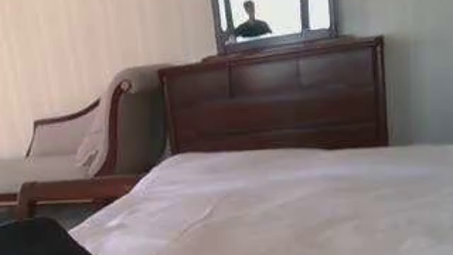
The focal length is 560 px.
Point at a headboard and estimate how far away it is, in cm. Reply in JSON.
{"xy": [314, 94], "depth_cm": 276.9}
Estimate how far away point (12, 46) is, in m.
3.88
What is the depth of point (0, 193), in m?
3.38
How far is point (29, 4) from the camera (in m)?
3.74
